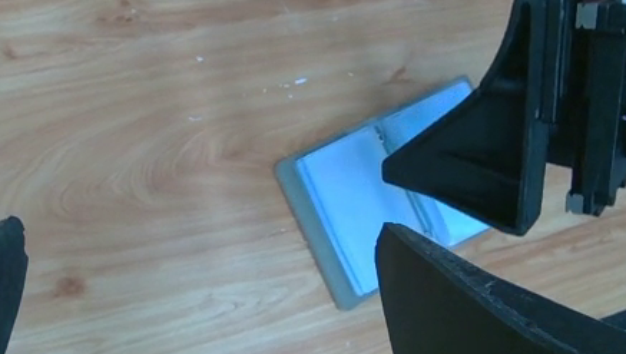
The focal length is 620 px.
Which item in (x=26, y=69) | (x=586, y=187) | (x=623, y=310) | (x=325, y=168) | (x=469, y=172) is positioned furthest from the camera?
(x=623, y=310)

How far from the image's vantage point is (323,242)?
401 millimetres

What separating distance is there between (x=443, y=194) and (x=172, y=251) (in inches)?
6.31

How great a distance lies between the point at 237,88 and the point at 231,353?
0.166 meters

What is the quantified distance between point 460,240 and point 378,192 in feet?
0.214

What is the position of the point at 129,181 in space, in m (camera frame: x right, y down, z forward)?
(-0.110, 0.003, 0.361)

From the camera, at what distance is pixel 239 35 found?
40.4 centimetres

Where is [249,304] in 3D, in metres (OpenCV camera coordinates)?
(-0.040, 0.079, 0.383)

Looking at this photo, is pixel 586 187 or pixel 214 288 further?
pixel 214 288

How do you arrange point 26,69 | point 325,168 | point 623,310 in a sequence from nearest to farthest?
1. point 26,69
2. point 325,168
3. point 623,310

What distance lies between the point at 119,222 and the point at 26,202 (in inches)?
2.16

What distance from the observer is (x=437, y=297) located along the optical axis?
4.69 inches

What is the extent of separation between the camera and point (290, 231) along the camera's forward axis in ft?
1.314

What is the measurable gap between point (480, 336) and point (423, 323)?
25 millimetres

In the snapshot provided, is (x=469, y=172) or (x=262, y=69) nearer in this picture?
(x=469, y=172)

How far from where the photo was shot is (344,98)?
1.412 feet

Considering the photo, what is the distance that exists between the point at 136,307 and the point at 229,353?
0.064 metres

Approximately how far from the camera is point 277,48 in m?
0.414

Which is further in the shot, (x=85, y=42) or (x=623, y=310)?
(x=623, y=310)

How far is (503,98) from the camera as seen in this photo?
0.268 metres

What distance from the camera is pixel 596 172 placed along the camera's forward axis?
0.265m

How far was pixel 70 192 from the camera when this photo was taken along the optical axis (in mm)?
345

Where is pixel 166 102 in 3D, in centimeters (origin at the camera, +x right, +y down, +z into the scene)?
(-9.1, -4.6, 37.7)
